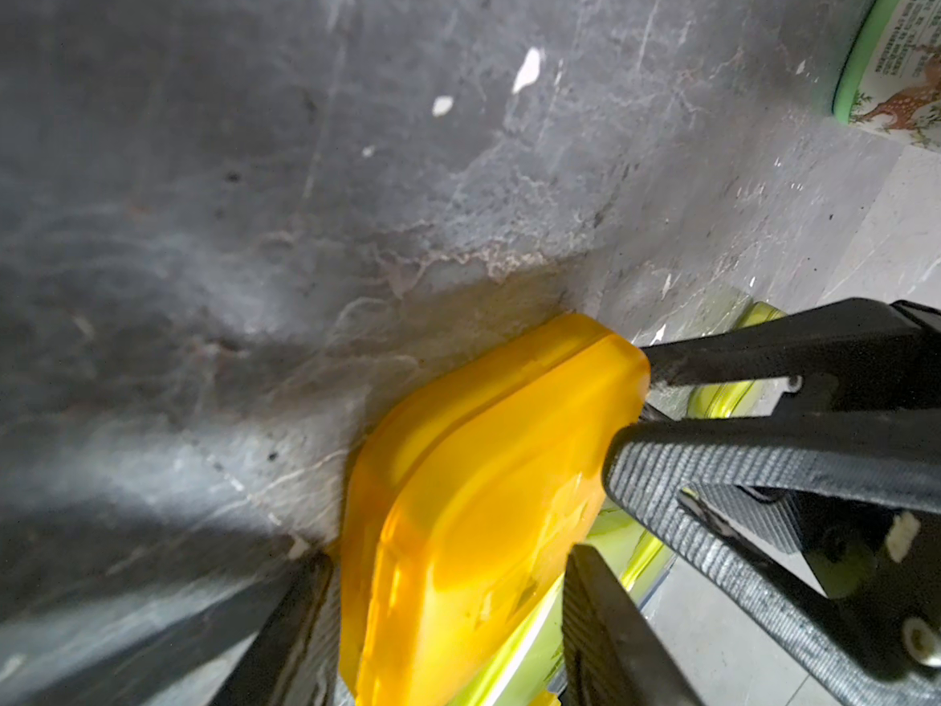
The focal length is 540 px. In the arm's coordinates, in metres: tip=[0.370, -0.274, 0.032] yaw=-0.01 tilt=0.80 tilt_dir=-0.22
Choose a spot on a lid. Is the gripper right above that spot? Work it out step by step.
Lid: pixel (476, 496)
Going straight down, the gripper lands at: (450, 584)
Gap right in the image ≈ 0.003 m
Gap up in the image ≈ 0.025 m
Image right, in the arm's axes = (cos(yaw), sin(yaw)) = (cos(-0.01), sin(-0.01)) = (1.000, -0.010)
Image up, in the arm's axes = (-sin(yaw), cos(yaw)) = (0.010, 1.000)
Move = gap right · image right + gap up · image up = 0.003 · (1.000, -0.010) + 0.025 · (0.010, 1.000) = (0.003, 0.025) m
Target = tip + move = (0.370, -0.274) + (0.003, 0.025) = (0.373, -0.249) m
Distance to move = √(0.003² + 0.025²) = 0.025 m
Lined up (within 0.02 m)? 0.025 ≥ 0.02, so no
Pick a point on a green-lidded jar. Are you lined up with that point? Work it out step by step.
Green-lidded jar: pixel (920, 71)
Going straight down, the gripper lands at: (450, 584)
Gap right in the image ≈ 0.215 m
Gap up in the image ≈ 0.043 m
Image right, in the arm's axes = (cos(yaw), sin(yaw)) = (cos(-0.01), sin(-0.01)) = (1.000, -0.010)
Image up, in the arm's axes = (-sin(yaw), cos(yaw)) = (0.010, 1.000)
Move = gap right · image right + gap up · image up = 0.215 · (1.000, -0.010) + 0.043 · (0.010, 1.000) = (0.215, 0.041) m
Target = tip + move = (0.370, -0.274) + (0.215, 0.041) = (0.585, -0.233) m
Distance to move = √(0.215² + 0.041²) = 0.219 m
Lined up (within 0.02 m)? 0.219 ≥ 0.02, so no
